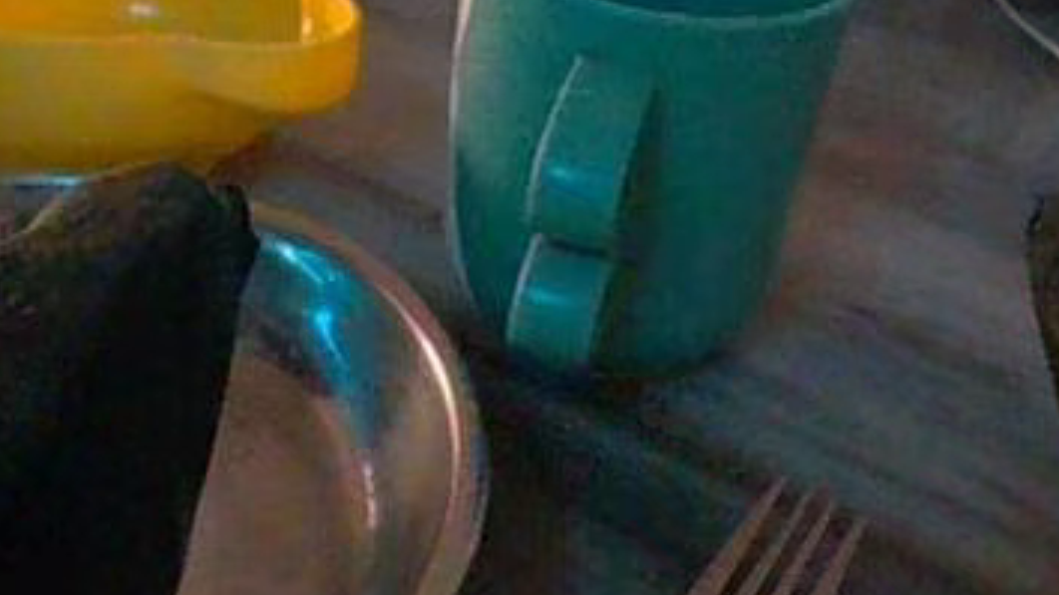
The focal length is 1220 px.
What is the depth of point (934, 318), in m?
0.292
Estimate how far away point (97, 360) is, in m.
0.069
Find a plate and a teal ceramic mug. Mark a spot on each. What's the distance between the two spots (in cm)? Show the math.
Plate: at (339, 515), depth ≈ 20.5 cm
Teal ceramic mug: at (644, 28), depth ≈ 20.6 cm
Difference across the image ≈ 9.7 cm
Depth difference = 20.6 - 20.5 = 0.1 cm
Straight-line distance = sqrt(difference across the image^2 + depth difference^2) = sqrt(9.7^2 + 0.1^2) = 9.7 cm
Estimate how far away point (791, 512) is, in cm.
22.8
